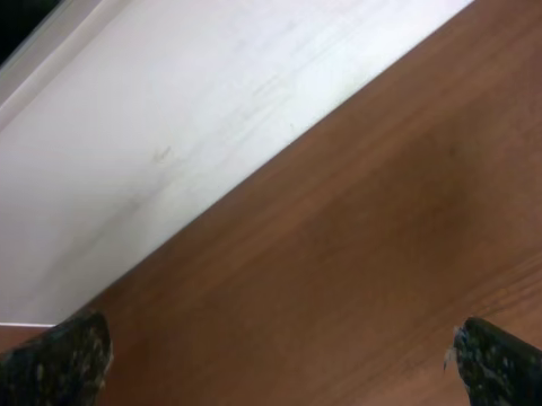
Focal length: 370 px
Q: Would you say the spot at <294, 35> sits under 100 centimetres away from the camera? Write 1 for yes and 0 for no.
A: 1
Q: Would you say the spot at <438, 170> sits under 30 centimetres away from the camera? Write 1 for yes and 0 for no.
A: 0
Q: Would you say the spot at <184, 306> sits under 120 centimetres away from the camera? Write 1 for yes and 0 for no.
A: 1
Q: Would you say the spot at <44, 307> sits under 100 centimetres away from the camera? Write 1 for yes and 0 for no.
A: 1
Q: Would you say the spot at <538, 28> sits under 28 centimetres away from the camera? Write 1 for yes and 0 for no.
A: 0
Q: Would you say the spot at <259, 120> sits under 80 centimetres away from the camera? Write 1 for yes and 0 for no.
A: 1
